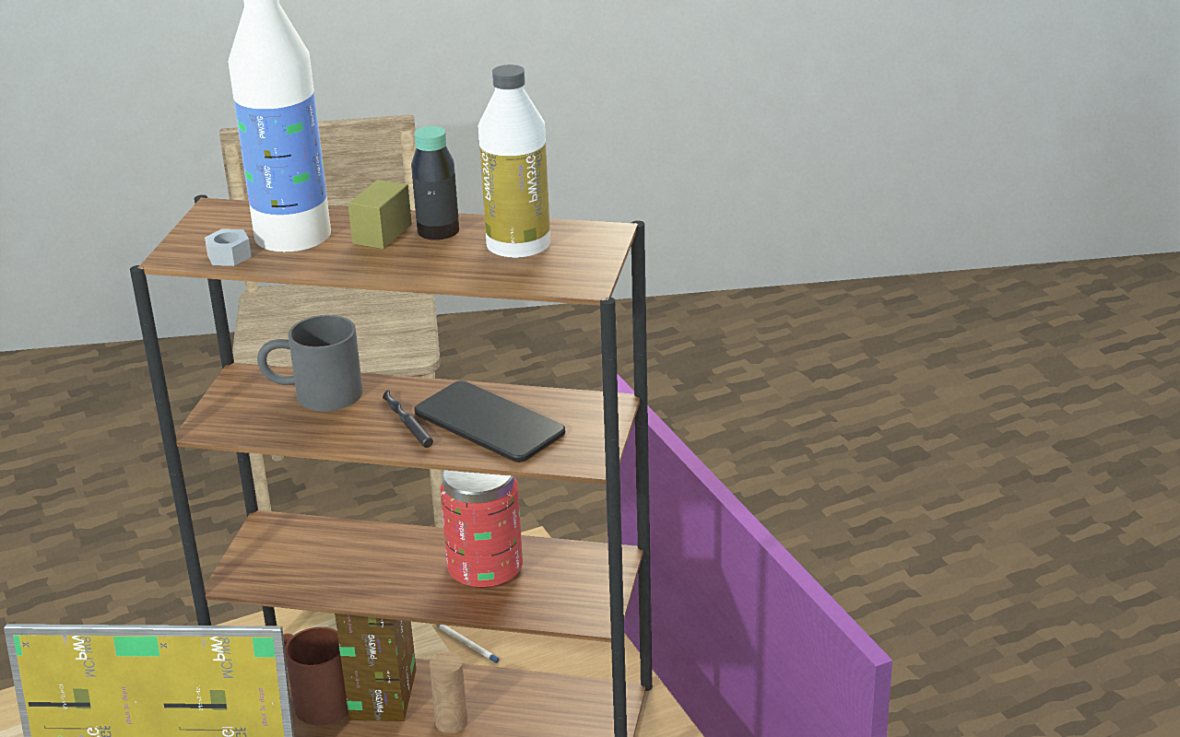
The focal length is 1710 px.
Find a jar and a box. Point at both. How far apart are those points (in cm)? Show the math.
Jar: pixel (481, 527), depth: about 181.0 cm
Box: pixel (376, 666), depth: about 193.2 cm
Offset in the image plane: about 21.1 cm
Depth offset = 193.2 - 181.0 = 12.2 cm
Straight-line distance = sqrt(offset in the image plane^2 + depth offset^2) = sqrt(21.1^2 + 12.2^2) = 24.4 cm
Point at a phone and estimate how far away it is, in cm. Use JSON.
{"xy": [489, 421], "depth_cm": 175.8}
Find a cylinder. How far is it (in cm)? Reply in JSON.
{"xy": [448, 692], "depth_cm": 192.3}
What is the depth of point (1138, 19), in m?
4.506
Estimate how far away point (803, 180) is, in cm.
463.1
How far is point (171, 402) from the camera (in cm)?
436.1
